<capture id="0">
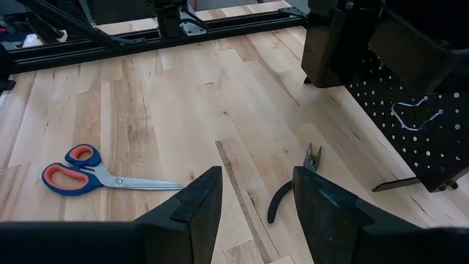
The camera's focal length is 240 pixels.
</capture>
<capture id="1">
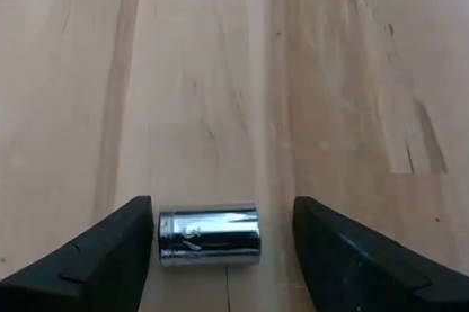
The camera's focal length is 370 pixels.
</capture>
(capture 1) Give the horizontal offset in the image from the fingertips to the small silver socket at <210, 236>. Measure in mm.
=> 5 to the left
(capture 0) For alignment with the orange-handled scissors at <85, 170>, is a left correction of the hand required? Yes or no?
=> Yes
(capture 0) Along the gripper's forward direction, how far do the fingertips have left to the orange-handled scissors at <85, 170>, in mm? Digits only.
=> 206
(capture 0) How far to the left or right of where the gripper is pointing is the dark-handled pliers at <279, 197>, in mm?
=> 49 to the right
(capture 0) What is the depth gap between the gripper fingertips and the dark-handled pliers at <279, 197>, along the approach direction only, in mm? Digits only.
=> 173
